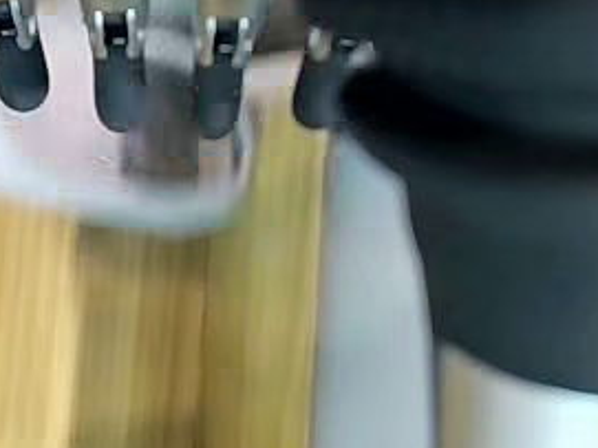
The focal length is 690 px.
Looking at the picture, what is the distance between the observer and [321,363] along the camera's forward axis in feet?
1.468

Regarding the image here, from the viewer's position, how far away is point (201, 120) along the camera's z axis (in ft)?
0.574

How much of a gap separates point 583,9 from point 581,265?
0.069 ft

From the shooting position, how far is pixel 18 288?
0.994 feet

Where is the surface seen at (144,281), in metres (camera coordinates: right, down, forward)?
(-0.090, 0.034, 0.394)

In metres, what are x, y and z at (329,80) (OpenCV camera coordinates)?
(0.006, -0.029, 0.143)

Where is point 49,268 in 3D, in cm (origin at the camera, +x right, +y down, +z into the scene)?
(-12.1, 2.2, 32.2)

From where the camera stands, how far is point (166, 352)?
0.414 meters

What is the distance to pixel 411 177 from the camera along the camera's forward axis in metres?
0.064

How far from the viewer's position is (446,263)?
0.216 feet

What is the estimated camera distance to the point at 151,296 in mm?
399

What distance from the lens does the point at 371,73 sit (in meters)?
0.068

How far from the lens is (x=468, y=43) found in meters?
0.055

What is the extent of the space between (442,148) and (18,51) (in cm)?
11.6
